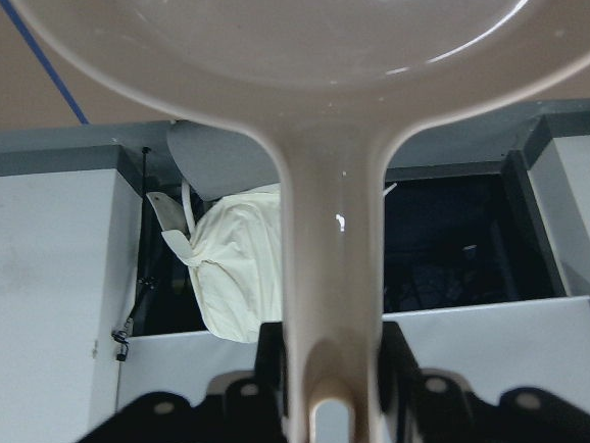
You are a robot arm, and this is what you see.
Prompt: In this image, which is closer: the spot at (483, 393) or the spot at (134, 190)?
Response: In this photo, of the spot at (483, 393) and the spot at (134, 190), the one closer to the camera is the spot at (483, 393).

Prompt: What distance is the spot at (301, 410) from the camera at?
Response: The spot at (301, 410) lies at roughly 0.14m from the camera.

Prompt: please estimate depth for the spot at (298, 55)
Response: The z-distance from the camera to the spot at (298, 55) is 0.19m.

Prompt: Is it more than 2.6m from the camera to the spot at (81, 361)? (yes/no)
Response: no

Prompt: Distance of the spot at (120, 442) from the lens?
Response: As far as I can tell, the spot at (120, 442) is 0.09m from the camera.

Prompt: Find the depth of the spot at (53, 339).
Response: Along the camera's viewing axis, the spot at (53, 339) is 1.45m out.

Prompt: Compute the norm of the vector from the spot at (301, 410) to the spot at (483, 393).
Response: The distance separating the spot at (301, 410) and the spot at (483, 393) is roughly 1.31m.

